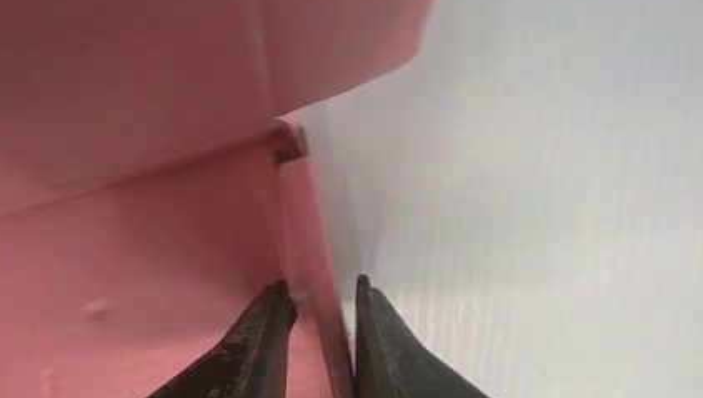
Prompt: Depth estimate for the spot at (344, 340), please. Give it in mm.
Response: 150 millimeters

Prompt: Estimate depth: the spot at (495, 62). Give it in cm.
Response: 14.8 centimeters

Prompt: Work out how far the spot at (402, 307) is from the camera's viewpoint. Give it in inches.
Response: 6.4 inches

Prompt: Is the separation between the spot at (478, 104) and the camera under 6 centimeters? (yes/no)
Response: no

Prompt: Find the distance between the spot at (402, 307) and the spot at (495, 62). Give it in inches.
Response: 2.2 inches

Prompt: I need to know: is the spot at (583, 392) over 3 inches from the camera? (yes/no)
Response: yes

